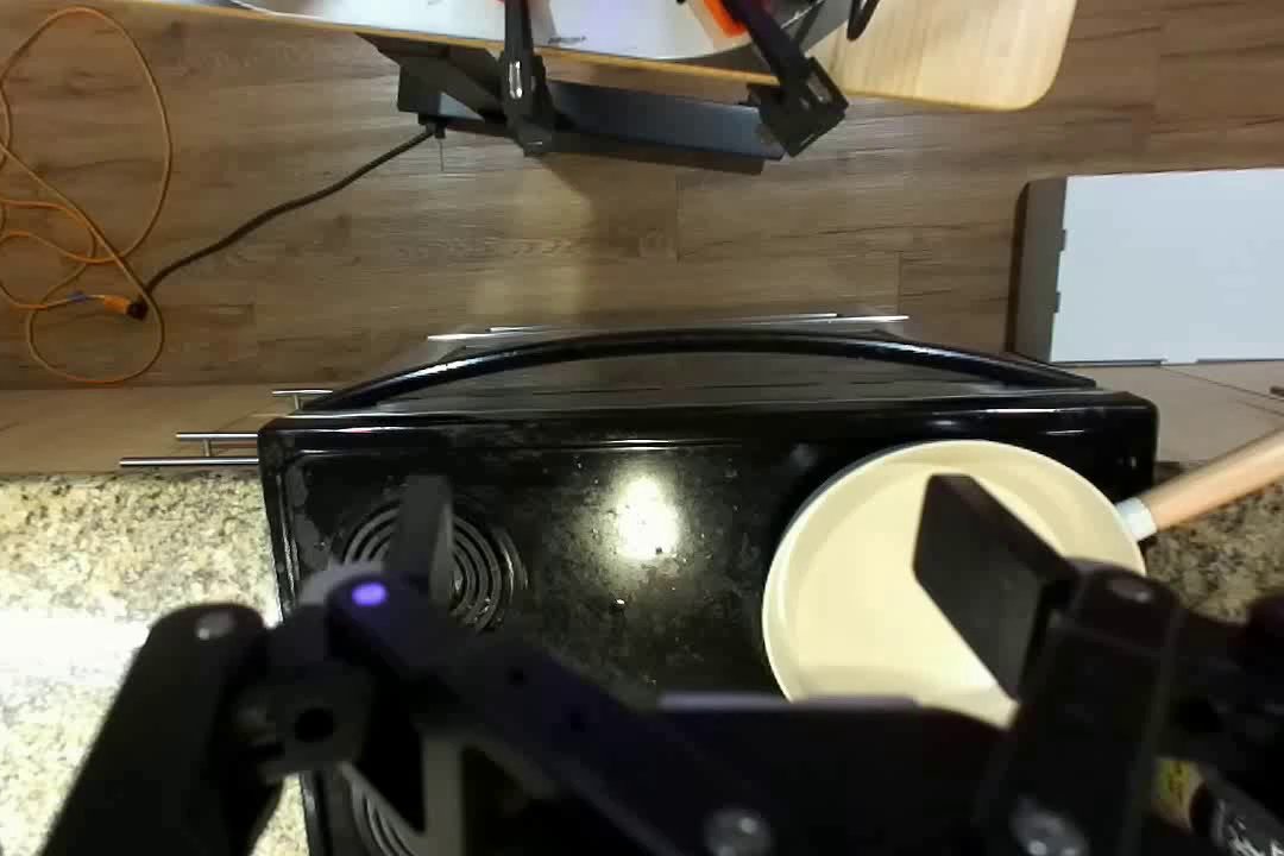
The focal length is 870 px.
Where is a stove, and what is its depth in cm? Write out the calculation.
Position in the image: (636, 461)
Edges: (703, 351), (720, 690)
Span in pixels = sqrt((720 - 703)**2 + (690 - 351)**2) = 339 px
Real span ~ 31.5 cm
Depth = focal length * real span / span in pixels = 870 * 31.5 / 339 = 80.8 cm
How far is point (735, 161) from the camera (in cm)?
145.4
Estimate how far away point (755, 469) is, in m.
0.75
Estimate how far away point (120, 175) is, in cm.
162.5
